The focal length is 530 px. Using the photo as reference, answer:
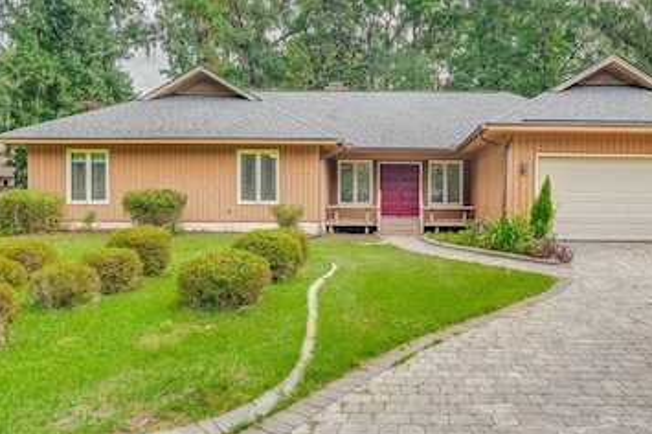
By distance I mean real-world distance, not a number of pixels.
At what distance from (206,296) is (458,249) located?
22.0 feet

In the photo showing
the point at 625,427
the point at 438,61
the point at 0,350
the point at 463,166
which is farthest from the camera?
the point at 438,61

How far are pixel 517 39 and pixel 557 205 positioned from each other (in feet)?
48.7

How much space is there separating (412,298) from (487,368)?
7.54 ft

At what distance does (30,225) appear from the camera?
1388 centimetres

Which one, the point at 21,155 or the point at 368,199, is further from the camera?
the point at 21,155

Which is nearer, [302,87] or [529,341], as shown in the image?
[529,341]

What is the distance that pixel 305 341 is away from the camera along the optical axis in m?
5.06

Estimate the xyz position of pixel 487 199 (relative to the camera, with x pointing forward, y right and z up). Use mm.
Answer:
(14164, 4487, 485)

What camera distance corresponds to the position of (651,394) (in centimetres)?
372

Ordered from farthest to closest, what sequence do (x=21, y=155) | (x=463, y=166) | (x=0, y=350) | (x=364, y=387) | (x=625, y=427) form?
(x=21, y=155) → (x=463, y=166) → (x=0, y=350) → (x=364, y=387) → (x=625, y=427)

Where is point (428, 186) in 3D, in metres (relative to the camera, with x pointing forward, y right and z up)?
(16.33, 3.28, 0.95)

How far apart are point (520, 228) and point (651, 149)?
13.9ft

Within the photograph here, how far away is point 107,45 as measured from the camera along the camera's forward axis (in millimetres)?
23589

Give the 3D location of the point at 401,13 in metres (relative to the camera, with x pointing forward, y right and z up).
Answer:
(29.07, 4.29, 11.24)

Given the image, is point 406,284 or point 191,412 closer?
point 191,412

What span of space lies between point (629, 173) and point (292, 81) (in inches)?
799

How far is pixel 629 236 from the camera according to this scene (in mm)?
11749

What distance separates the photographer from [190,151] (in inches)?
581

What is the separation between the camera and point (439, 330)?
559 centimetres

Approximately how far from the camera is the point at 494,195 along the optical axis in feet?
43.8

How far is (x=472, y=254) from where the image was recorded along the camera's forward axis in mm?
10592

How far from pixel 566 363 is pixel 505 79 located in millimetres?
22273
